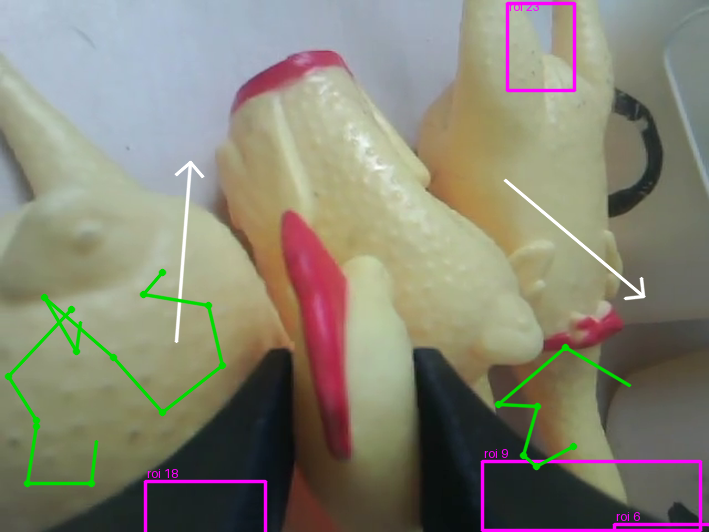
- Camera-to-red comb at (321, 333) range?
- 9.0 cm.
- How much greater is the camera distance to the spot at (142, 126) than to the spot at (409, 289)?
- 3.8 cm.
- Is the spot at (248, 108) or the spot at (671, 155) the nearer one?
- The spot at (248, 108).
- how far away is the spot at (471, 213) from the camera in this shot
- 21.7 cm.
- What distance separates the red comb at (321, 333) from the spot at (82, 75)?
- 14.8 cm.
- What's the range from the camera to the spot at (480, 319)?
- 15.7 cm.
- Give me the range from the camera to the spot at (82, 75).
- 18.7 cm.
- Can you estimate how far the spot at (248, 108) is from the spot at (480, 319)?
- 9.9 cm.
